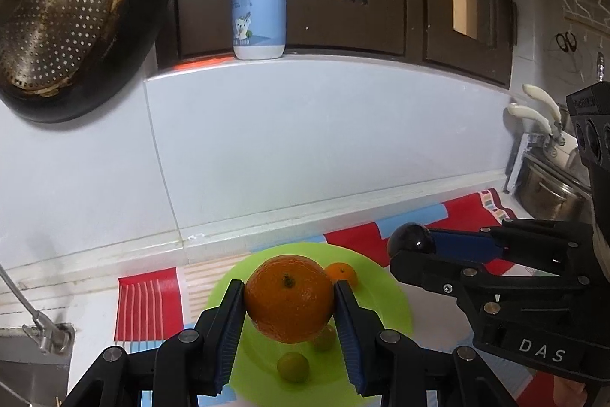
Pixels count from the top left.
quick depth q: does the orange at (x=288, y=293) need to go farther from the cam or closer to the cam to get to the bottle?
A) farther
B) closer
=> A
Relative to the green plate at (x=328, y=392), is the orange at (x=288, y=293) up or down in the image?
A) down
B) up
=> B
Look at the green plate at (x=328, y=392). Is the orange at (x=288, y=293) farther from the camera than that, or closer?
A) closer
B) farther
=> A
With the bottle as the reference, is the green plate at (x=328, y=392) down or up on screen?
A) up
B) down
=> B
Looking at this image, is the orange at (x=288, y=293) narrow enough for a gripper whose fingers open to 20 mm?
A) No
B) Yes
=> A
